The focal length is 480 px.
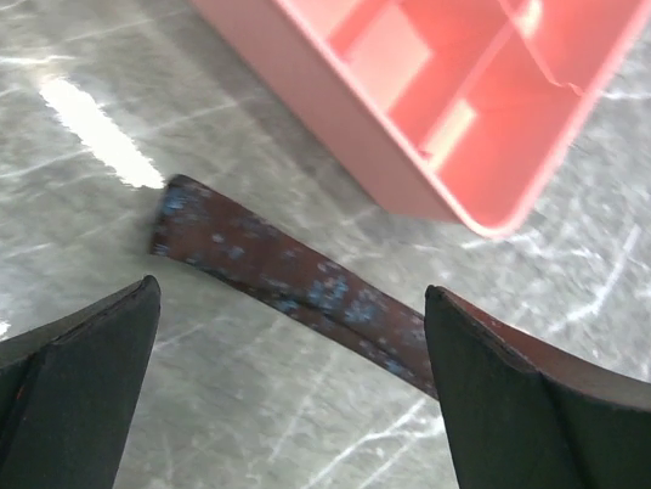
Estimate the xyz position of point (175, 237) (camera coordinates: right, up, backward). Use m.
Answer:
(-0.078, 0.004, -0.245)

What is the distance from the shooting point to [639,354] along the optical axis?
478 millimetres

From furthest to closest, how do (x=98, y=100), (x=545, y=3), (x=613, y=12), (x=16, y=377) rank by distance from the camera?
1. (x=545, y=3)
2. (x=613, y=12)
3. (x=98, y=100)
4. (x=16, y=377)

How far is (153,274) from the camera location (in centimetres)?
24.6

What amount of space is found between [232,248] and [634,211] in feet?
1.306

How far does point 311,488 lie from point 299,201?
0.182 metres

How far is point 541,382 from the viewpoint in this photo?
0.078 metres

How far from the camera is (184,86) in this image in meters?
0.246

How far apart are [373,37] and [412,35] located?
0.031m

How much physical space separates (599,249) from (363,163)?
0.285 m

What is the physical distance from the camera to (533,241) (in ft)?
1.278

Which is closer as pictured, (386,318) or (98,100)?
(98,100)

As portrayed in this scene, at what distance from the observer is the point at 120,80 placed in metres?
0.231

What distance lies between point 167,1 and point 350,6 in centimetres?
10.9

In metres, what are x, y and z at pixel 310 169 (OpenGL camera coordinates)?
(-0.009, 0.045, -0.286)

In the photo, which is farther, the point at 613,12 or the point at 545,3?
the point at 545,3

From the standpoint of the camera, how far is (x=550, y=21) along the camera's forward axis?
356 mm

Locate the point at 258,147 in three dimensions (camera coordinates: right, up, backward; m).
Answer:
(-0.039, 0.055, -0.269)

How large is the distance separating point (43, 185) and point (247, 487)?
202mm

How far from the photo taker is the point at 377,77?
30.1cm

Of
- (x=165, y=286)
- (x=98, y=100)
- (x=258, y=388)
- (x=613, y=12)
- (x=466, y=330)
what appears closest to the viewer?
(x=466, y=330)

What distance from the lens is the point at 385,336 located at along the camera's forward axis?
317 millimetres
